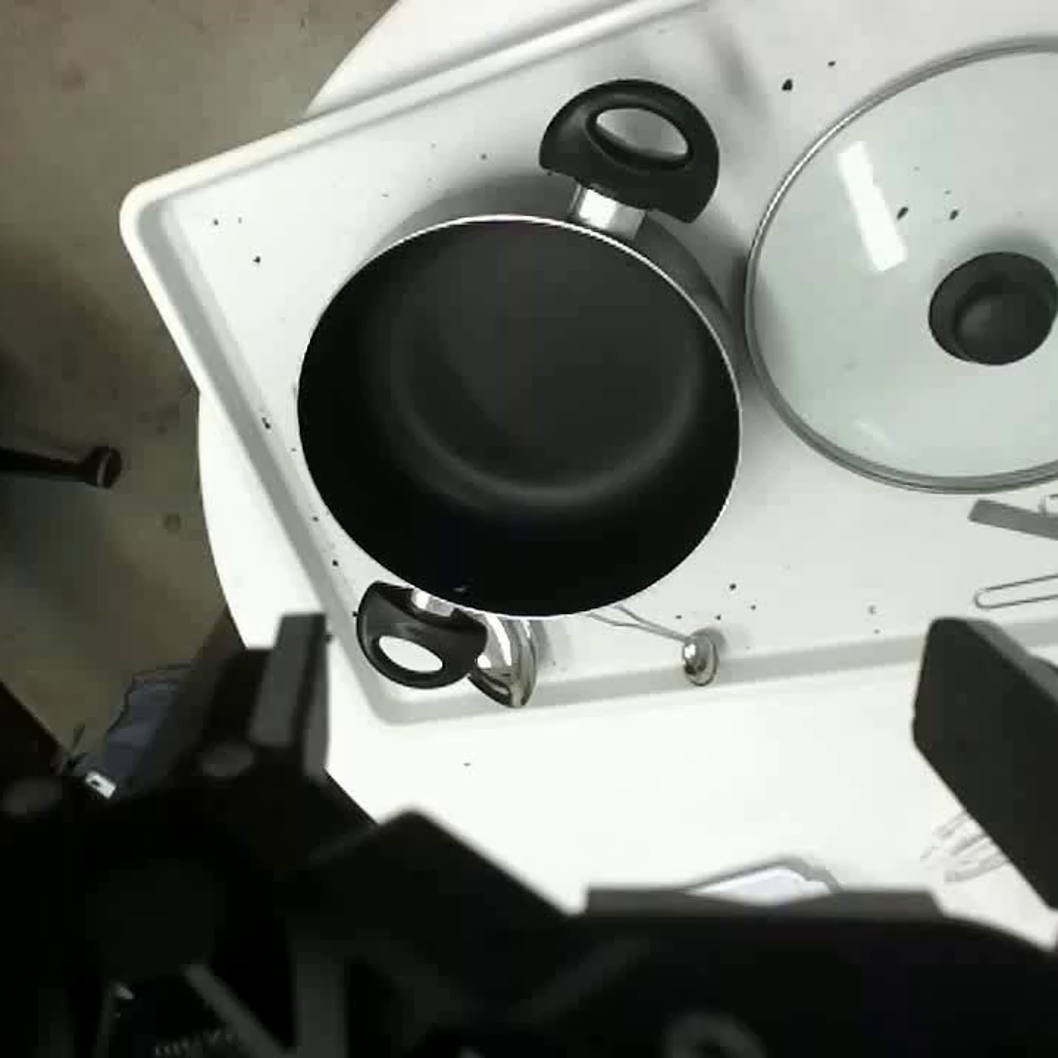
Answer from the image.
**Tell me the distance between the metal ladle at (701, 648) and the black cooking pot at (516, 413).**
~22.1 cm

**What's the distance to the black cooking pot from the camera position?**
I'd estimate 69.3 cm.

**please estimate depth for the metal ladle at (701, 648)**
Close to 76.2 cm.

